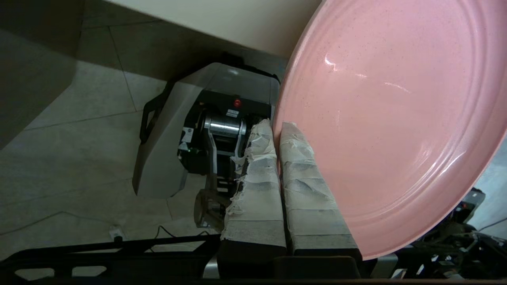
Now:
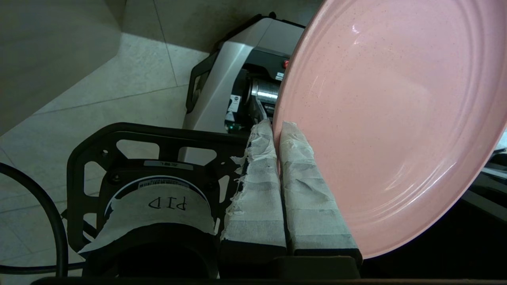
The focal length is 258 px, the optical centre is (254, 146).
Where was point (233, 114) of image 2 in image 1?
[187, 144]
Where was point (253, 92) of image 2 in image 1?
[206, 124]
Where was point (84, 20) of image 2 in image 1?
[25, 77]
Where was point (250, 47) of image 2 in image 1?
[200, 88]
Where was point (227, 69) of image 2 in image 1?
[179, 107]
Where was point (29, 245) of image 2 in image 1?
out of view
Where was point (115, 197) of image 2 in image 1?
out of view
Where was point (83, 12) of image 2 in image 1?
[24, 71]
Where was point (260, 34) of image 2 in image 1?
[210, 76]
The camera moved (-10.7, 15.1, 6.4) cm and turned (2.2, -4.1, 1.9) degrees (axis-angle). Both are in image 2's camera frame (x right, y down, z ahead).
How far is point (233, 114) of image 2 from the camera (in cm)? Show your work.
Same point in image 1: (187, 144)
Lens distortion: small
Without the rotation = (187, 144) rotated by (-2.2, 4.1, -1.9) degrees = (206, 156)
Parallax in y = 156 - 114 = 42 px
Pixels from centre = 156 - 146 = 10 px
Depth = (focal length * move down - pixels from centre * move ahead) / parallax = (258 * 15.1 - 10 * 6.4) / 42 = (3895.8 - 64) / 42 = 3831.8 / 42 = 91.2 cm
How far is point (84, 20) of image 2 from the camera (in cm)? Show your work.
Same point in image 1: (25, 77)
Lens distortion: small
Without the rotation = (25, 77) rotated by (-2.2, 4.1, -1.9) degrees = (56, 98)
Parallax in y = 98 - 20 = 78 px
Pixels from centre = 98 - 146 = -48 px
Depth = (focal length * move down - pixels from centre * move ahead) / parallax = (258 * 15.1 - (-48) * 6.4) / 78 = (3895.8 - (-307.2)) / 78 = 4203 / 78 = 53.9 cm
